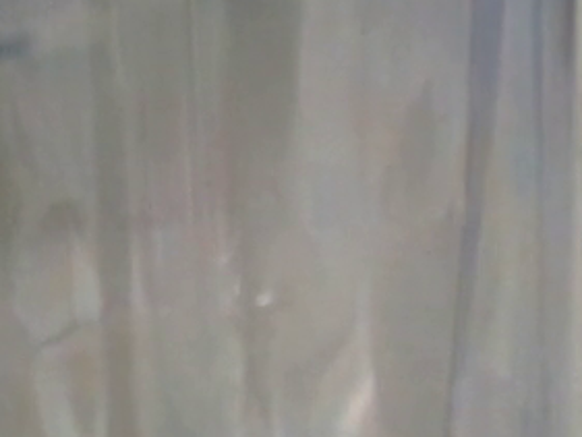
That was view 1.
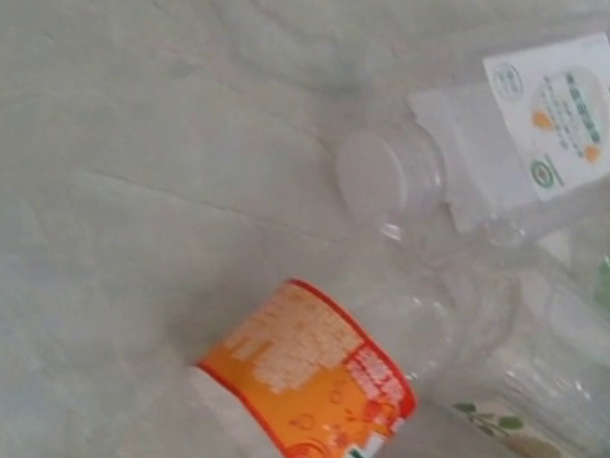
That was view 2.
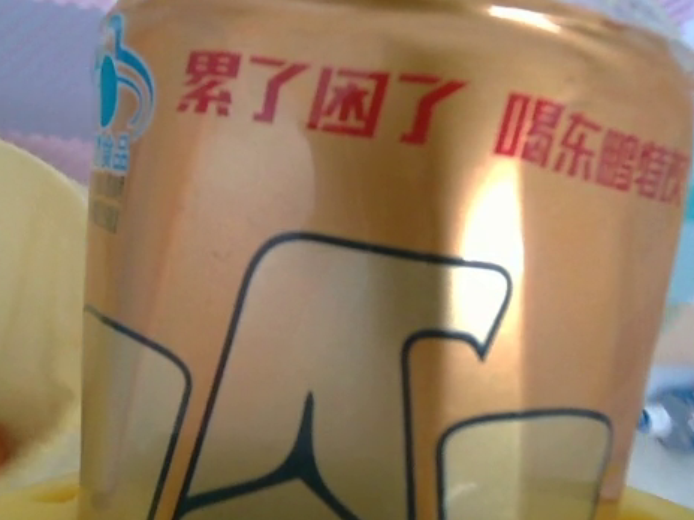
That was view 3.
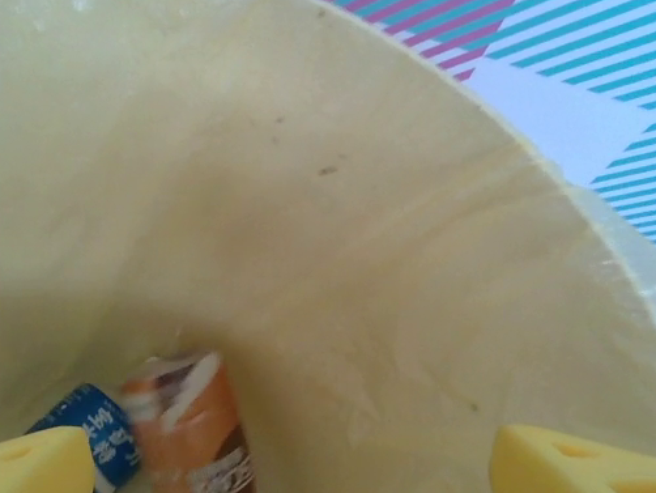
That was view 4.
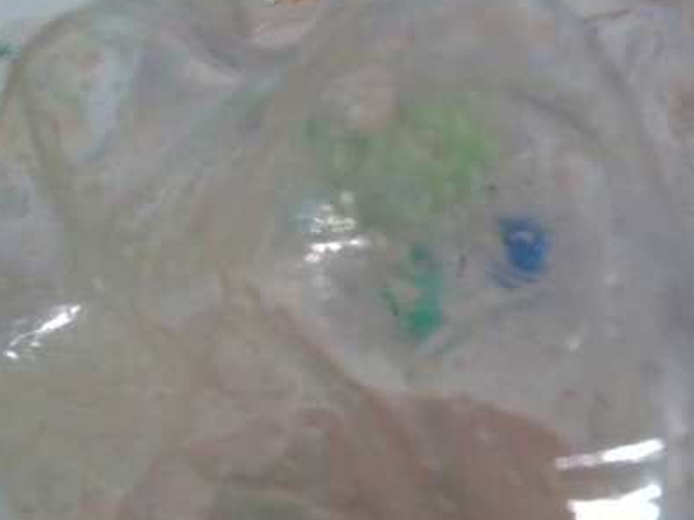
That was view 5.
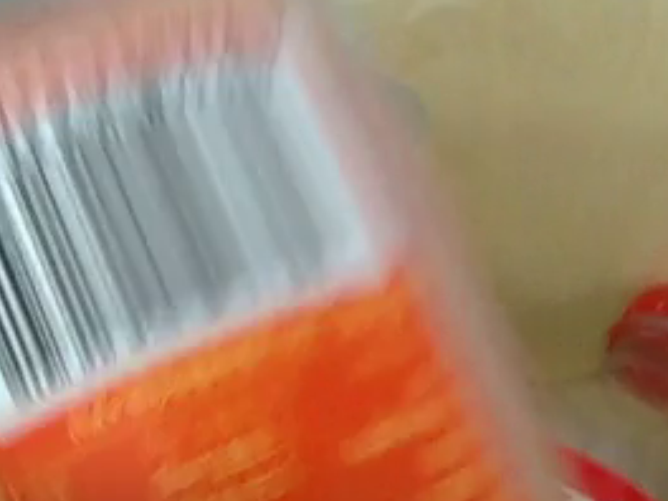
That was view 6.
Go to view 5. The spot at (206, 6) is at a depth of 325 millimetres.
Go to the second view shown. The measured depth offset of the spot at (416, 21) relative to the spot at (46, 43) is 89 millimetres.
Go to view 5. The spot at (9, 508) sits 222 millimetres from the camera.
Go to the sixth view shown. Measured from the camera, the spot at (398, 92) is 237 millimetres away.
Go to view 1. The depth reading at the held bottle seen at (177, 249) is 202 millimetres.
